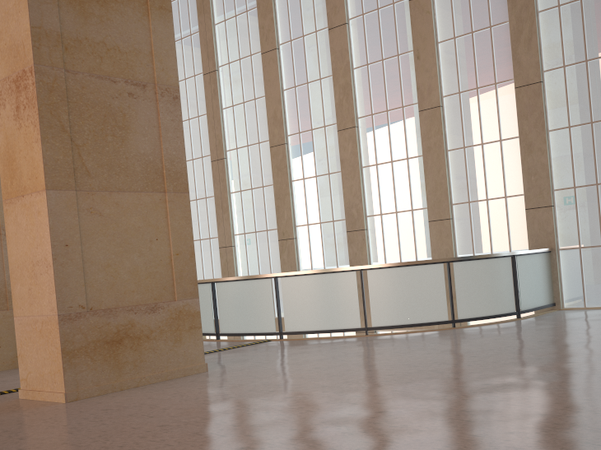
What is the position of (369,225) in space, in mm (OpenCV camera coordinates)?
(2340, 6, 24765)

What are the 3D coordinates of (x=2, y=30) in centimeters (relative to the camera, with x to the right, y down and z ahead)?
(-509, -331, 1290)

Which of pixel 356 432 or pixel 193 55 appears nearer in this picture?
pixel 356 432

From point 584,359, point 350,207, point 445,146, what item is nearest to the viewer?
point 584,359

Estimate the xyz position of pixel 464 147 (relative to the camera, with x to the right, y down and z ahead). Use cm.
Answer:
(501, -235, 2229)

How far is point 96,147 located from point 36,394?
4404 mm

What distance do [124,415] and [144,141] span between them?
5504 millimetres

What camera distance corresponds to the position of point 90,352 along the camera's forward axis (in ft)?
40.6

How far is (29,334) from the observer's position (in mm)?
12665

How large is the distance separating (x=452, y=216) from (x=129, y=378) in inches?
503

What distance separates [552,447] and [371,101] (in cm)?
1908

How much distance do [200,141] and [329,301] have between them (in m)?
13.9

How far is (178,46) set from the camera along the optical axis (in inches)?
1228

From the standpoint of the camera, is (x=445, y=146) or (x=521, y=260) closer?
(x=521, y=260)

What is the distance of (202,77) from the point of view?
3021cm

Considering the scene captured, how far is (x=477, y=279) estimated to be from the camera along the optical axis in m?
18.2

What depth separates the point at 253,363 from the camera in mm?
14810

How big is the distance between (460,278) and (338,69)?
1022 centimetres

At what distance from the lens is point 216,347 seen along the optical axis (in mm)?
18734

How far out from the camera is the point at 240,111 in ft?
94.5

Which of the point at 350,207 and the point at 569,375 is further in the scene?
the point at 350,207

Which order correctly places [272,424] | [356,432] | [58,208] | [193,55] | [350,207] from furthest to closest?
[193,55]
[350,207]
[58,208]
[272,424]
[356,432]

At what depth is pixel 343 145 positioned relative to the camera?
25.3 meters
